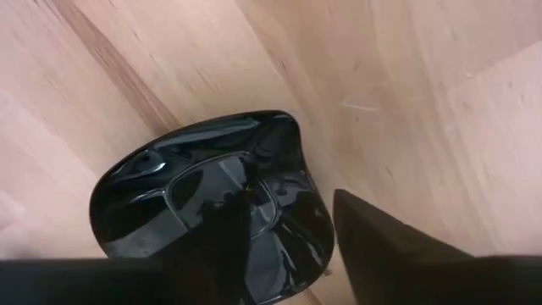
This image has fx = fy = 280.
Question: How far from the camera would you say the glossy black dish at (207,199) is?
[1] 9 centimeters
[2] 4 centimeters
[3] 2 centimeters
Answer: [1] 9 centimeters

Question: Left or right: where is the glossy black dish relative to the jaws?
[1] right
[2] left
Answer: [2] left

